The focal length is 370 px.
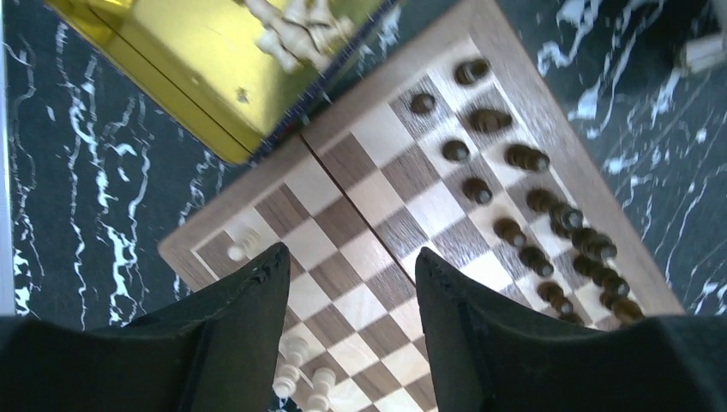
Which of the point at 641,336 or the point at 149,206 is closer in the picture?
the point at 641,336

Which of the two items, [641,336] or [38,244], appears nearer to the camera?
[641,336]

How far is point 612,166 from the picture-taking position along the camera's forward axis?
10.26 inches

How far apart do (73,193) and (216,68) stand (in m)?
0.16

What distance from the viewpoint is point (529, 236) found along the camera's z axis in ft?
0.83

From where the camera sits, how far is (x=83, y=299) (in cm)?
32.7

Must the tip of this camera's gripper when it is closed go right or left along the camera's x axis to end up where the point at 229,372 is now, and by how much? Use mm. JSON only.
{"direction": "left", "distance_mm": 25}

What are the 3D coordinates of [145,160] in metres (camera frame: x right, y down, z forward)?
(-0.165, -0.039, 0.287)

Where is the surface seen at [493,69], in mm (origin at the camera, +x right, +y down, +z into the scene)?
(84, -86, 227)

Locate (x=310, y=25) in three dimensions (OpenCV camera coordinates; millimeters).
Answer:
(-29, -117, 235)

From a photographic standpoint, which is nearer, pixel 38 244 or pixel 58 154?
pixel 58 154

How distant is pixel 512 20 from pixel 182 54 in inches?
8.92

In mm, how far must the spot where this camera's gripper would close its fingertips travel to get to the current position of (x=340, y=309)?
143

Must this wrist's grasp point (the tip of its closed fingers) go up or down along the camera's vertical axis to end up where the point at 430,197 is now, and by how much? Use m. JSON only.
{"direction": "up", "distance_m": 0.026}

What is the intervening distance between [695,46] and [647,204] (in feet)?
0.34

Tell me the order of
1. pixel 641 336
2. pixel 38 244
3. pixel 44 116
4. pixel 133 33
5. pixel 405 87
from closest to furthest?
1. pixel 641 336
2. pixel 405 87
3. pixel 133 33
4. pixel 44 116
5. pixel 38 244

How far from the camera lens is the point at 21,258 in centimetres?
32.1

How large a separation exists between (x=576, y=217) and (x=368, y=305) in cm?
15.6

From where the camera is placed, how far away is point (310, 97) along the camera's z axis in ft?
0.76

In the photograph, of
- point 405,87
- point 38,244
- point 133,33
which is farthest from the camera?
point 38,244

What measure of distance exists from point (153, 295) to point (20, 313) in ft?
0.45

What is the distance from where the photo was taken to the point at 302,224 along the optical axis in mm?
264

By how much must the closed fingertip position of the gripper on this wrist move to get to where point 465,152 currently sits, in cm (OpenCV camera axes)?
(7.1, -5.4, 8.7)

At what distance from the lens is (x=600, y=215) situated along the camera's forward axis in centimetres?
24.6

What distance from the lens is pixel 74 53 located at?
270 millimetres

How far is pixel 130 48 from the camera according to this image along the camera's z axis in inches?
10.22

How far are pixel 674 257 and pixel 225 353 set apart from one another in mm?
331
